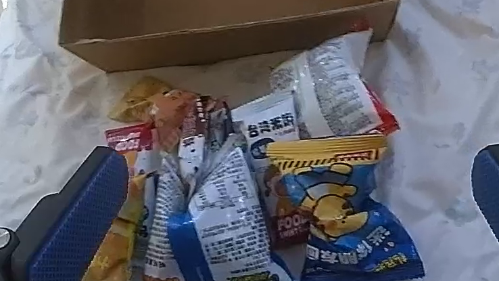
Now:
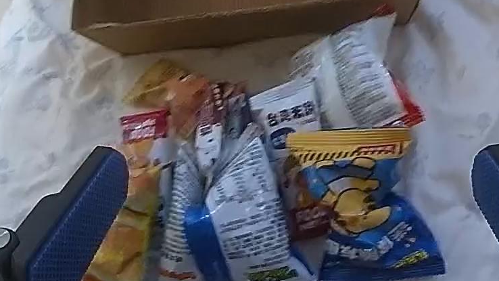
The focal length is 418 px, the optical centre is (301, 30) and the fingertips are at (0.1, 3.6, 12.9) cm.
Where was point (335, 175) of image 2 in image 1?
[313, 181]
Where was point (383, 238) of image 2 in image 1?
[361, 242]
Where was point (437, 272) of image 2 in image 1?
[417, 275]
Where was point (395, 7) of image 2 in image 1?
[372, 22]
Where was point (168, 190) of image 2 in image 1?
[151, 198]
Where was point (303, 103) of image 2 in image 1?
[282, 115]
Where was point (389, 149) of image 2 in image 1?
[365, 155]
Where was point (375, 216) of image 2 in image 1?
[353, 221]
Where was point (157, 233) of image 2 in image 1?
[141, 241]
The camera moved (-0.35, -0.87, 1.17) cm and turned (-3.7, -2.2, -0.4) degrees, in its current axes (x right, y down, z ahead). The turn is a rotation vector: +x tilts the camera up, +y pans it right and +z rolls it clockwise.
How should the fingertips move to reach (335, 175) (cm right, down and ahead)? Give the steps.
Match in image 1: (313, 181)
Lens distortion: small
Without the rotation = (313, 181) rotated by (3.7, 2.2, 0.4) degrees = (328, 152)
Parallax in y = 152 − 175 = -23 px
Pixels from centre = 152 − 30 = 122 px
Depth = (focal length × move down − pixels from centre × move ahead) ÷ parallax = (418 × (-0.87) − 122 × 1.17) ÷ (-23) = (-363.66 − 142.74) ÷ (-23) = -506.4 ÷ (-23) = 22.0 cm
Right of the camera ≈ 1.9 cm
Down from the camera ≈ 8.0 cm
Offset = (right, down, depth) − fingertips = (1.9, 8.0, 22.0) − (0.1, 3.6, 12.9) = (1.8, 4.4, 9.1) cm
If I closed now, would that point be between the fingertips? no
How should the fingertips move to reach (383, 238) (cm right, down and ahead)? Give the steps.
Match in image 1: (361, 242)
Lens distortion: noticeable, but triangulation still works here
Without the rotation = (361, 242) rotated by (3.7, 2.2, 0.4) degrees = (374, 211)
Parallax in y = 211 − 238 = -27 px
Pixels from centre = 211 − 30 = 181 px
Depth = (focal length × move down − pixels from centre × move ahead) ÷ parallax = (418 × (-0.87) − 181 × 1.17) ÷ (-27) = (-363.66 − 211.77) ÷ (-27) = -575.43 ÷ (-27) = 21.3 cm
Right of the camera ≈ 4.7 cm
Down from the camera ≈ 11.8 cm
Offset = (right, down, depth) − fingertips = (4.7, 11.8, 21.3) − (0.1, 3.6, 12.9) = (4.6, 8.2, 8.4) cm
If I closed now, would that point be between the fingertips? no
